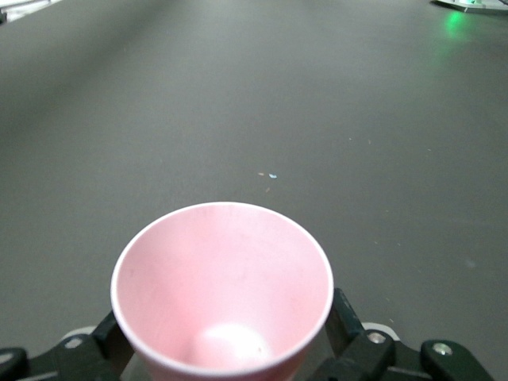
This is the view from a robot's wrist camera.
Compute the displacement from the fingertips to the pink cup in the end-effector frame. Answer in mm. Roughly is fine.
left 7; up 16; back 6
